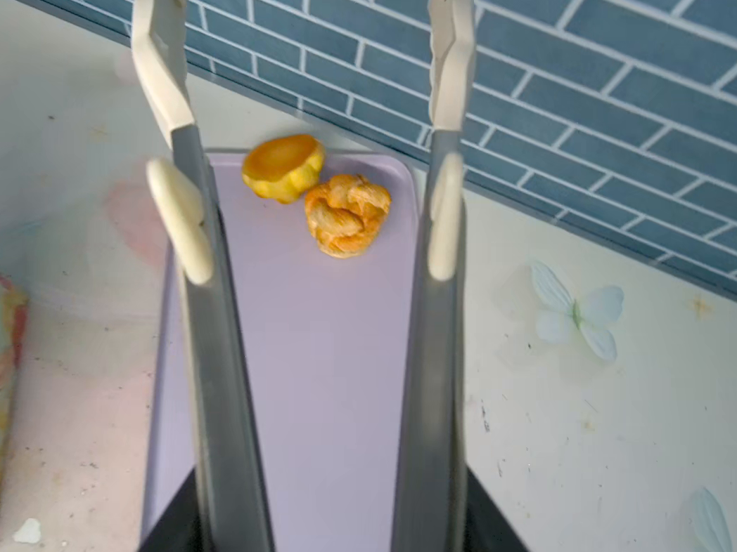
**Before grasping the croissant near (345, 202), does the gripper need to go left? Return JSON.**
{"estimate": false}

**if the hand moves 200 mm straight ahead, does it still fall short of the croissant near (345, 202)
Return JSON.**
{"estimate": true}

